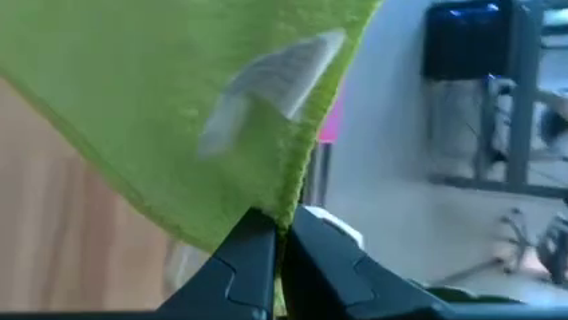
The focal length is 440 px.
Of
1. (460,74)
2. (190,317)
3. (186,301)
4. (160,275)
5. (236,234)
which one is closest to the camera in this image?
(190,317)

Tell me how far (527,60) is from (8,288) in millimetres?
3004

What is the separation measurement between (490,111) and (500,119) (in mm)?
78

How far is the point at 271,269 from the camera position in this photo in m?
0.072

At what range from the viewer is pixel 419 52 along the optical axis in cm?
292.0

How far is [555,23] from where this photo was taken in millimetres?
2763

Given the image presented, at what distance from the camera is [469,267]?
3828mm

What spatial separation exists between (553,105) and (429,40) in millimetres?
825

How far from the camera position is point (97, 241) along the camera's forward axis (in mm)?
357

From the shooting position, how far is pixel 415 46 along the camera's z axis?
112.45 inches

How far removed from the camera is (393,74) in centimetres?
265.7

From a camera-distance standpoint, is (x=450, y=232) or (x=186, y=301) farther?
(x=450, y=232)

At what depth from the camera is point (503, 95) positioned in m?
3.064

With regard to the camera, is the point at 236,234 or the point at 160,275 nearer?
the point at 236,234

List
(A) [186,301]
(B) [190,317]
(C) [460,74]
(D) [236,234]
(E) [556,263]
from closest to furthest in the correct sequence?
1. (B) [190,317]
2. (A) [186,301]
3. (D) [236,234]
4. (C) [460,74]
5. (E) [556,263]

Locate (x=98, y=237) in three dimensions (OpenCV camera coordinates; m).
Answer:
(-0.159, 0.067, 0.358)

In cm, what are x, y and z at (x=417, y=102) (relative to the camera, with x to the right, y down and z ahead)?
(85.8, -38.0, 294.9)

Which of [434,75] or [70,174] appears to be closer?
[70,174]

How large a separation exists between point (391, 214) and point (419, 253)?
570 mm

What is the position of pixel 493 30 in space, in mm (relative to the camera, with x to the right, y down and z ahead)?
(1218, -766, 2671)

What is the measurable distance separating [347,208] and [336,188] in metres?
0.162

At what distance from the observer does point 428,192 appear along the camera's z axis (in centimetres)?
321.2
